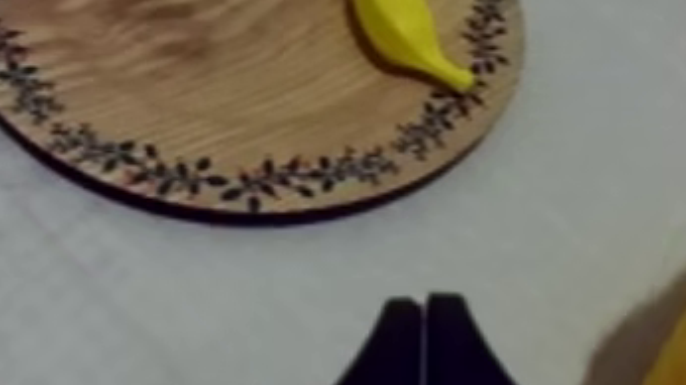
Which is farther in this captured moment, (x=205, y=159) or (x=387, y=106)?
(x=387, y=106)

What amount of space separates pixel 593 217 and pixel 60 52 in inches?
10.22

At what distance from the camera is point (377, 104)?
0.349 meters

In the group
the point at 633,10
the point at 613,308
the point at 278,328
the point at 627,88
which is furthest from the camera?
the point at 633,10

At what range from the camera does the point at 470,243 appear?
33.1 centimetres

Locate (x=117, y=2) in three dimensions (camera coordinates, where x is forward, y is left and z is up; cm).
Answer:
(35.5, 11.1, 8.9)

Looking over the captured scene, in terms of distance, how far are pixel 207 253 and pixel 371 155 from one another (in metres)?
0.082

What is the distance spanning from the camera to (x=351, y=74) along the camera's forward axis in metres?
0.364

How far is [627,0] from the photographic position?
18.17 inches

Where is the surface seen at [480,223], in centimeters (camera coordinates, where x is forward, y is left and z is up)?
(33.8, -6.1, -1.4)

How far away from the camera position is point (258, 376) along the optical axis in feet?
0.907

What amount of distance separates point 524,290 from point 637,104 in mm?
152

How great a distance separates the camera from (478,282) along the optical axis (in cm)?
32.1

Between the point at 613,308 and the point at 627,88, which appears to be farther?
the point at 627,88

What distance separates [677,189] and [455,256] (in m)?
0.141

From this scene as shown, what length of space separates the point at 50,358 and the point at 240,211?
0.093m

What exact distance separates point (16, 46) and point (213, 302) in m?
0.147

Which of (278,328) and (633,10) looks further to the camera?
(633,10)

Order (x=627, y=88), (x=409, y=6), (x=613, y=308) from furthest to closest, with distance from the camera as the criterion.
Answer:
1. (x=627, y=88)
2. (x=409, y=6)
3. (x=613, y=308)

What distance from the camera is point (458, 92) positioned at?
0.361m

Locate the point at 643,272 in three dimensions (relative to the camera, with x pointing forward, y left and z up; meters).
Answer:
(0.344, -0.141, -0.039)

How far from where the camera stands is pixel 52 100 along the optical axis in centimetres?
30.8

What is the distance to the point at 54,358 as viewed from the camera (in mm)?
259
